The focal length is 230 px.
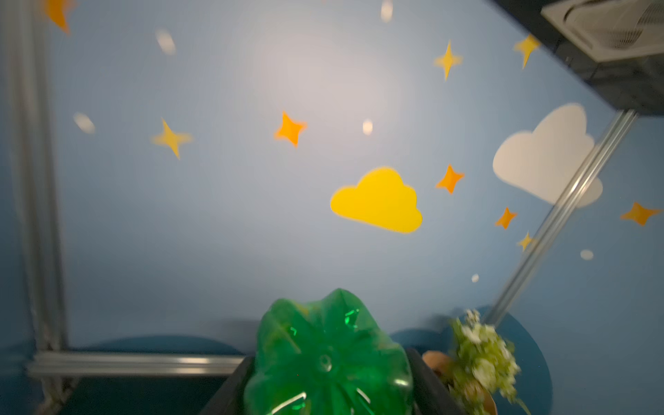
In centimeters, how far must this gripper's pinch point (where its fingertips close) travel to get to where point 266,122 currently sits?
40.4

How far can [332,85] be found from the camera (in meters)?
0.415

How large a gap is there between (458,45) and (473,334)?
0.624 metres

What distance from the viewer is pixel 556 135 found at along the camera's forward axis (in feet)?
1.916

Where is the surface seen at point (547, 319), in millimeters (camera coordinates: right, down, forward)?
(661, 260, 693)

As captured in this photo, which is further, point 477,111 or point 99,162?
point 477,111

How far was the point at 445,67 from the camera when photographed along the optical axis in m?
0.452

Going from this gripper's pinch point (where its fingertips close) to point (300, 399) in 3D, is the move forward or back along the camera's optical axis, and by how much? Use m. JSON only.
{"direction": "back", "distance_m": 0.026}

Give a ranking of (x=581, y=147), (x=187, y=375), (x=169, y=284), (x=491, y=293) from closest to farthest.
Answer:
(x=169, y=284), (x=187, y=375), (x=581, y=147), (x=491, y=293)

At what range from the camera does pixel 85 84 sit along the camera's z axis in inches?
13.29

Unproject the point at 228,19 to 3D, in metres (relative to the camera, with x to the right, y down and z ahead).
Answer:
(-0.147, -0.289, 0.347)

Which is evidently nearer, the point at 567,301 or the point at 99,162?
the point at 99,162

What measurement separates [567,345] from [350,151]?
31.23 inches

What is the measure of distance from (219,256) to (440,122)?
1.762 feet

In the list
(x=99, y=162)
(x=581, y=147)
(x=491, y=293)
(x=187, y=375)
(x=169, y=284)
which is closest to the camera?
(x=99, y=162)

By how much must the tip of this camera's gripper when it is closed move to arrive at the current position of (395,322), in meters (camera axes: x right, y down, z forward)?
(0.208, 0.220, 0.608)

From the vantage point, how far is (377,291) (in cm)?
63.6

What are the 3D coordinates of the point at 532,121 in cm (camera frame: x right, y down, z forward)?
(48.7, -23.2, 55.0)

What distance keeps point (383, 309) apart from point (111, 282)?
0.632 metres

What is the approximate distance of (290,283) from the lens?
559 millimetres

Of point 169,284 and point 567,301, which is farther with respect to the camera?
point 567,301

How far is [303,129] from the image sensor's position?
1.419ft

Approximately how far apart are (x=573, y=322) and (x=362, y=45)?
86.4 cm

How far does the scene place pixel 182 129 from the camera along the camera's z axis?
0.387 meters

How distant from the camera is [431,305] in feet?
2.344

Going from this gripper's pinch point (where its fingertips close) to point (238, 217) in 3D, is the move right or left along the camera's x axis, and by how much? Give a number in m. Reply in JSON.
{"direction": "left", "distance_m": 0.176}

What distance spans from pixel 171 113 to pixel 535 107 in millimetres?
758
